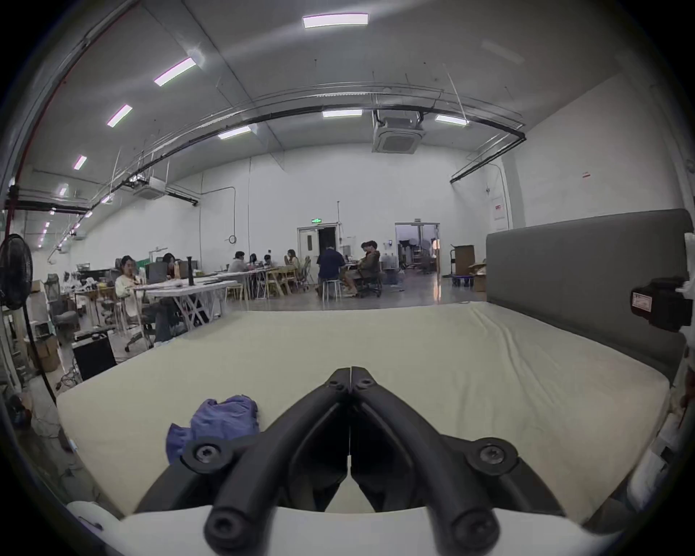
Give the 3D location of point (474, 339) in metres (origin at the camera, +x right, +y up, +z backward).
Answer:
(0.538, -0.259, -0.748)

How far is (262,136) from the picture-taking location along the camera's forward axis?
192.64 inches

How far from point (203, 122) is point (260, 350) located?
6218 millimetres

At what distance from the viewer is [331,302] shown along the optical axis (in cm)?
421.6

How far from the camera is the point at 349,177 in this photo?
22.757ft

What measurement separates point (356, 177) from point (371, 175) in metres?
0.541

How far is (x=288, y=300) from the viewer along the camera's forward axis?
4628mm

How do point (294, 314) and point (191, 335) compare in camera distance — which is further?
point (294, 314)

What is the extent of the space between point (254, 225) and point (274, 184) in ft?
5.703

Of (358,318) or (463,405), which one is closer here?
(463,405)

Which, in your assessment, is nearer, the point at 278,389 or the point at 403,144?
the point at 278,389

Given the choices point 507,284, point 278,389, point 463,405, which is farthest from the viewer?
point 507,284

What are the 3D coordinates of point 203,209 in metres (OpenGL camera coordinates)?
(-6.073, 2.927, -6.998)

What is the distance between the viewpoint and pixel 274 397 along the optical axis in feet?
1.570

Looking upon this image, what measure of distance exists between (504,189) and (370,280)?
21.102 feet

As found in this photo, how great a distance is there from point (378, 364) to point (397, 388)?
6.02 inches

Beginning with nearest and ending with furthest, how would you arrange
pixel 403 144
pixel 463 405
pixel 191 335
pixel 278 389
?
pixel 463 405 < pixel 278 389 < pixel 191 335 < pixel 403 144

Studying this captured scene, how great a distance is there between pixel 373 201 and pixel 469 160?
474.8 centimetres

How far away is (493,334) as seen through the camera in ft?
2.476

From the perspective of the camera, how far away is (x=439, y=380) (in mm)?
508

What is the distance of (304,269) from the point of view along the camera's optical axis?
6296 mm

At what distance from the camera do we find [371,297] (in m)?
4.608

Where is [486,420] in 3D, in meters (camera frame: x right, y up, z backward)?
(0.303, -0.311, -0.311)
